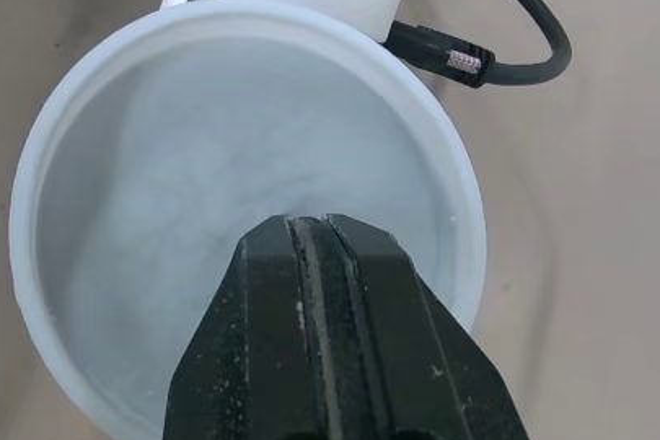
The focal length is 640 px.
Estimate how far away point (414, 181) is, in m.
0.101
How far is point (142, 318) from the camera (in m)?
0.099
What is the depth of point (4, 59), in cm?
23.9
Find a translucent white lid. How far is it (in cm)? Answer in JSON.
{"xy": [157, 158], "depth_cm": 10.3}
